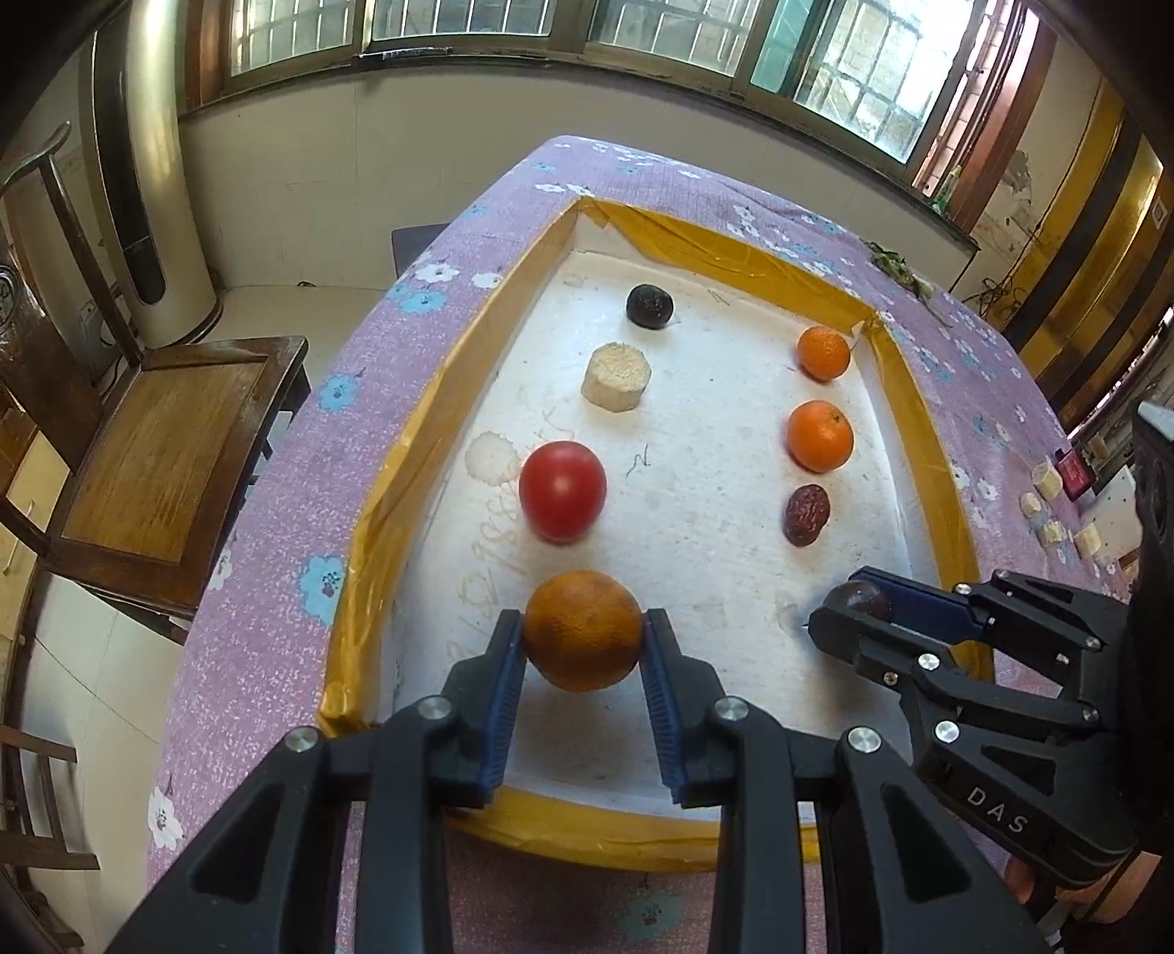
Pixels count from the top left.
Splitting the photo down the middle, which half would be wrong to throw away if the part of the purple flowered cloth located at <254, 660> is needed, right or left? left
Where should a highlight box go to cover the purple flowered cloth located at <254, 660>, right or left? left
